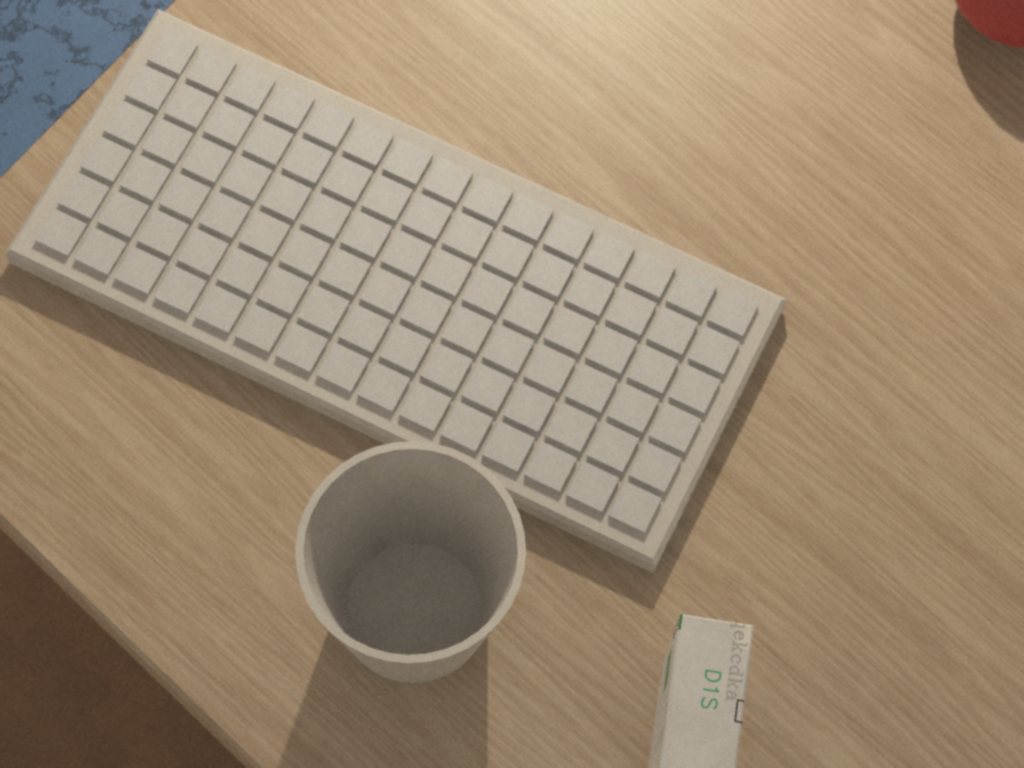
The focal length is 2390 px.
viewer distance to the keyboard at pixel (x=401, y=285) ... 99.4 cm
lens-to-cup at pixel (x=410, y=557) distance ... 96.7 cm
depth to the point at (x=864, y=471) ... 98.9 cm
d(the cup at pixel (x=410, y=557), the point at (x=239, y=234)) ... 15.6 cm
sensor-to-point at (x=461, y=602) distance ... 96.1 cm
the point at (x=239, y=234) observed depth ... 100.4 cm
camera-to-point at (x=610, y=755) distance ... 94.5 cm
